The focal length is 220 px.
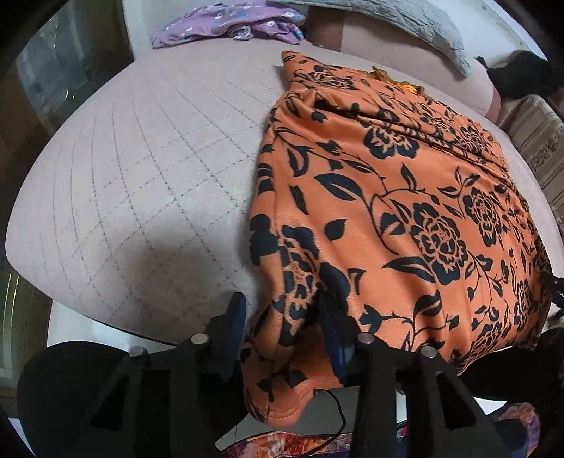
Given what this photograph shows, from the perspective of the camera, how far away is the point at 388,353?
0.212 ft

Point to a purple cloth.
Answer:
(232,25)

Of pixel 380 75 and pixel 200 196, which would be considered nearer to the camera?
pixel 200 196

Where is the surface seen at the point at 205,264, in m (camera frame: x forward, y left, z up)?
(0.130, 0.048, -0.014)

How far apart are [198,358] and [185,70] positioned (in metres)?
0.44

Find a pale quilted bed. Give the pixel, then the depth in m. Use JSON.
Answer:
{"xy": [140, 183], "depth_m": 0.151}

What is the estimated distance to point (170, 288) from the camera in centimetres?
12.2

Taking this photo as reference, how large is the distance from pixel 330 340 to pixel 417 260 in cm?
9.1

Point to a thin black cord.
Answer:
[343, 419]

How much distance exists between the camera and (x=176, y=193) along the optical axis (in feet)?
0.49

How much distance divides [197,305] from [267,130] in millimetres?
152

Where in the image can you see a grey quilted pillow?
(405, 25)

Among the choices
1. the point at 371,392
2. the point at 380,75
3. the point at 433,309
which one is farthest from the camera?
the point at 380,75

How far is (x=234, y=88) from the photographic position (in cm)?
23.2

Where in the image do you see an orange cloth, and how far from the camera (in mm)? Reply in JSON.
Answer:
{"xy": [387, 211], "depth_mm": 138}

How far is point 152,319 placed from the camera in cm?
11.2

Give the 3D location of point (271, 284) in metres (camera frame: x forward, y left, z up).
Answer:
(0.103, 0.005, -0.020)

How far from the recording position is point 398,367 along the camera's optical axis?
0.06 metres

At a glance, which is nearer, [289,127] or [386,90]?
[289,127]

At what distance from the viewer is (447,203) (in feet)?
0.54

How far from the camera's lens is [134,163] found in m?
0.16

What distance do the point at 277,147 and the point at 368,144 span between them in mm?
89

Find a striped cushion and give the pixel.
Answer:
(539, 148)
